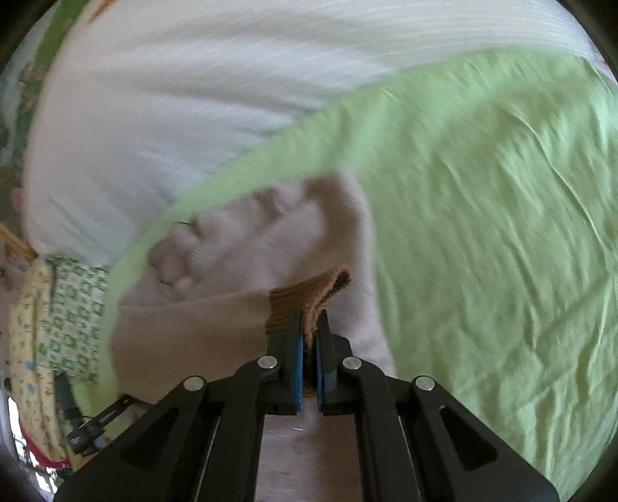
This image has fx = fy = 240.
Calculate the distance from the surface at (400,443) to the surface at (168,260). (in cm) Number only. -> 33.1
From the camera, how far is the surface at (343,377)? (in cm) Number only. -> 7.1
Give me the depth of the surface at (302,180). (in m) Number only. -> 0.239
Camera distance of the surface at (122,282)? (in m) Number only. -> 0.414
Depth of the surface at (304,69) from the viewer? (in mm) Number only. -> 218
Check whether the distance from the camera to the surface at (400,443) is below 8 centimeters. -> yep
